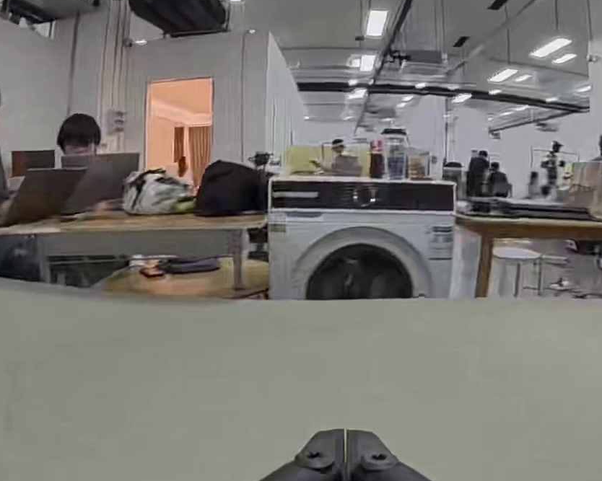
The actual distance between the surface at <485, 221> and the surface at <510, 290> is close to 1.21 meters.
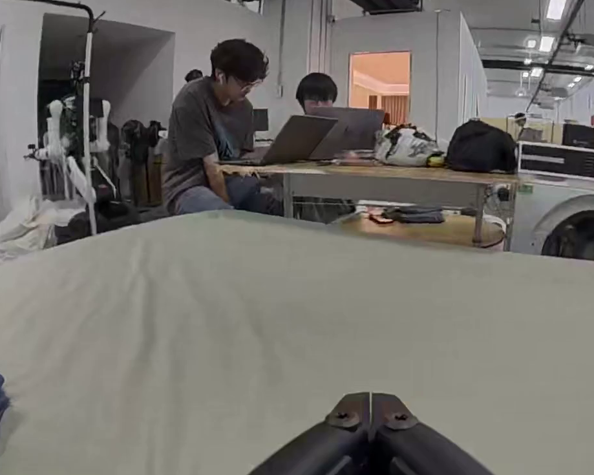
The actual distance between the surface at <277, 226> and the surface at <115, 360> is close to 0.73 meters.
